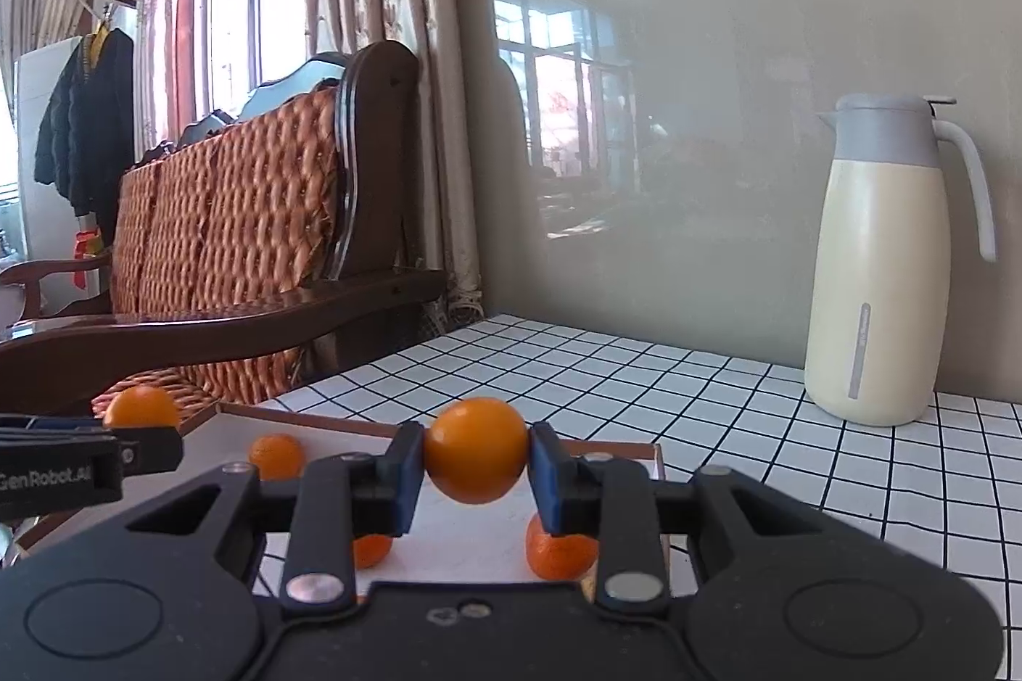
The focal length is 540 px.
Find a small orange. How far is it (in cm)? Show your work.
Location: (479, 443)
Edge pixels: (475, 398), (475, 503)
Span in pixels = 503 − 398 = 105 px
True span ≈ 2.7 cm
Distance from the camera = focal length × true span / span in pixels = 540 × 2.7 / 105 = 13.9 cm
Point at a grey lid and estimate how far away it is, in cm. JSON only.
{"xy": [902, 103], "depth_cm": 30.4}
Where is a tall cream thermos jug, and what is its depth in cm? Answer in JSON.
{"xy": [882, 257], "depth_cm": 33.7}
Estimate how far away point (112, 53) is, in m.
1.774
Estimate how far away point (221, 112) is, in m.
1.163
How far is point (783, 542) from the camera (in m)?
0.061
